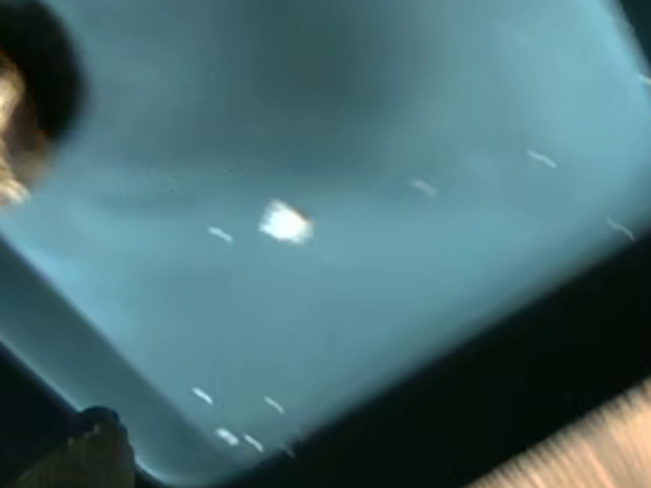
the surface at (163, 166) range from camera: 7 inches
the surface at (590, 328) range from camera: 8 inches
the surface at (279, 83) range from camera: 7 inches
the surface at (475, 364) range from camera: 8 inches
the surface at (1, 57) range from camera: 6 inches
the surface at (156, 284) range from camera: 8 inches
